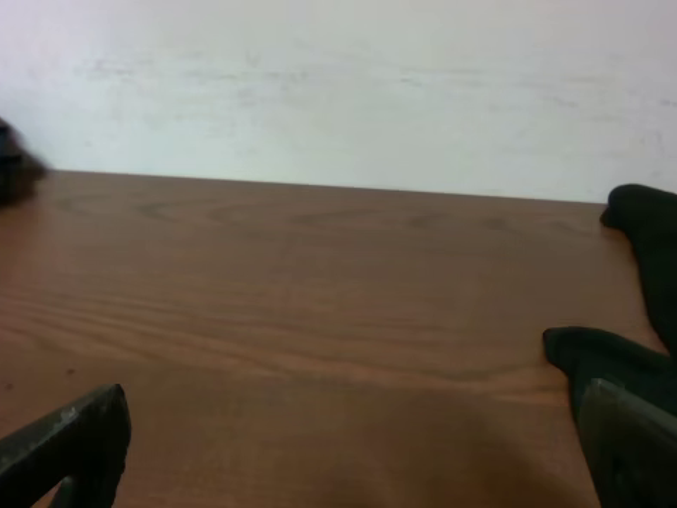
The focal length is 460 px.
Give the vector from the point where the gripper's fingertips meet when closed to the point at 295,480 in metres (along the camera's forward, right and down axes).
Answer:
(0.165, -0.026, 0.094)

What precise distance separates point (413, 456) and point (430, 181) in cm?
40.0

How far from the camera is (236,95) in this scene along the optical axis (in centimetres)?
58.3

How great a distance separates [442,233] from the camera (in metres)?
0.511

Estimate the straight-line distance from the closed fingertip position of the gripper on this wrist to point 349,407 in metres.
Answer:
0.220

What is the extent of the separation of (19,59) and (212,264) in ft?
1.391

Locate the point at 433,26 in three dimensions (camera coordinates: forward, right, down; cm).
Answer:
(50.5, 10.7, -25.5)

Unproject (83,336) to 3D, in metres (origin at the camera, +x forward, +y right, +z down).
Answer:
(0.365, -0.201, 0.065)

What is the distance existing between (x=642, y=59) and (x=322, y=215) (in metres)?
0.395

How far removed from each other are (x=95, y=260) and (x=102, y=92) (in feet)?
0.902

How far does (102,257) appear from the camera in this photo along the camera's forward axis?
468 millimetres

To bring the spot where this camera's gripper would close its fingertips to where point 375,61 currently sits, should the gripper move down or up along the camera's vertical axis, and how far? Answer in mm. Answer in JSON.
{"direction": "up", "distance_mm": 261}

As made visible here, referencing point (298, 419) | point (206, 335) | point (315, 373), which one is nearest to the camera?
point (298, 419)

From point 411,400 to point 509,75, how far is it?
39.7cm

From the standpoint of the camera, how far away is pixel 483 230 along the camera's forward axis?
0.518 metres

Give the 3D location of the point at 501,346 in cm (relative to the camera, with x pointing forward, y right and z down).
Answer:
(35.4, 12.7, 7.2)

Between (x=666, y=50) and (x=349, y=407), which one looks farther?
(x=666, y=50)

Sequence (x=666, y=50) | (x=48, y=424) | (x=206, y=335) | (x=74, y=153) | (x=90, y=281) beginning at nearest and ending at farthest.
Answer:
(x=48, y=424), (x=206, y=335), (x=90, y=281), (x=666, y=50), (x=74, y=153)

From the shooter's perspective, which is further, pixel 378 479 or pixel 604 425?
pixel 378 479

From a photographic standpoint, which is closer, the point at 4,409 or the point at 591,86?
the point at 4,409

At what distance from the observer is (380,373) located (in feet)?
1.085

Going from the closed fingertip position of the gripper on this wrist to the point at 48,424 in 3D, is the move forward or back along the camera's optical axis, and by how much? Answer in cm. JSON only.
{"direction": "back", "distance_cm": 1.8}

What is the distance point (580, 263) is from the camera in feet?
1.505

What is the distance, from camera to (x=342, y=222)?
0.535 metres

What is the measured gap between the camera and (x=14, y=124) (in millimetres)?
657

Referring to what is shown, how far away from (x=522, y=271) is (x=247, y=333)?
26.9 centimetres

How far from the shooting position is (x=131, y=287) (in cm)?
42.4
